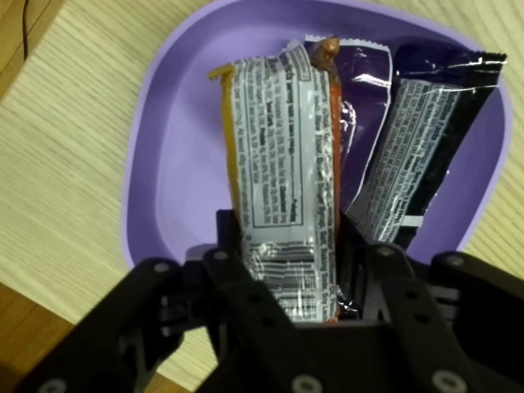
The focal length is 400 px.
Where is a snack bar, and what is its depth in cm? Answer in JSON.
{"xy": [283, 158], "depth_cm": 14.3}
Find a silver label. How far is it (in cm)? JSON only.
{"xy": [416, 147], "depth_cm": 19.0}
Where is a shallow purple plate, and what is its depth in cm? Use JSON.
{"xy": [143, 163], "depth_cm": 20.5}
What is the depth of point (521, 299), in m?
0.100
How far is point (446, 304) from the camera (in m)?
0.118
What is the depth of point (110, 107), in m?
0.213
